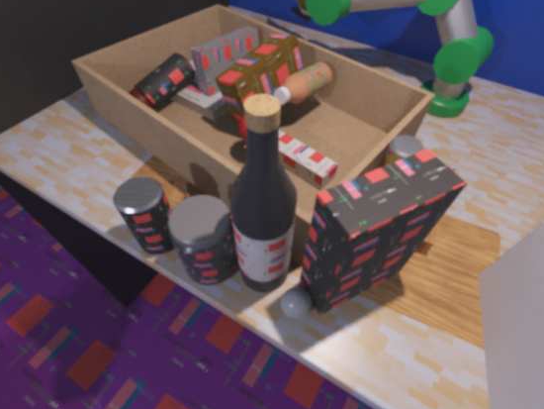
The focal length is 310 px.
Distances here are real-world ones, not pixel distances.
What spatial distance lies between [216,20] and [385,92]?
49.7cm

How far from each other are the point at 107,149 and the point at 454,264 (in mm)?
697

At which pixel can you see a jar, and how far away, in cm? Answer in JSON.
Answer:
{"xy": [204, 239], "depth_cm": 38.5}

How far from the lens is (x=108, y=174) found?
61.7 centimetres

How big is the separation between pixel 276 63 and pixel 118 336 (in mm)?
1231

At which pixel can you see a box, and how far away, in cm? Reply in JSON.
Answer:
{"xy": [221, 55], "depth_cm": 70.1}

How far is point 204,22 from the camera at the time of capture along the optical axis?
816mm

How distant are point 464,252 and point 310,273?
0.956ft

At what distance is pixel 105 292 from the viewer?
4.577ft

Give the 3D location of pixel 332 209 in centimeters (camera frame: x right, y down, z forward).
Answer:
(5.9, 0.5, 30.1)

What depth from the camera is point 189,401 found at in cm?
113.9

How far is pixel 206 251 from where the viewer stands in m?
0.396

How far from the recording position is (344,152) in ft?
2.175

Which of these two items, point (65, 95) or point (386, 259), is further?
point (65, 95)

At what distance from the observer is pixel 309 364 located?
0.422 m

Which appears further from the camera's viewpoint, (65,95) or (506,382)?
(65,95)

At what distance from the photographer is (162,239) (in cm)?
47.7

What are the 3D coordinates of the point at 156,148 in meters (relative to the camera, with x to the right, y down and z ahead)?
(-0.225, -0.110, 0.617)

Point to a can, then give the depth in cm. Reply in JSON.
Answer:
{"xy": [145, 213], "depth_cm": 42.1}

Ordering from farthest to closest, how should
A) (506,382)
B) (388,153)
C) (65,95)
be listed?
(65,95), (388,153), (506,382)
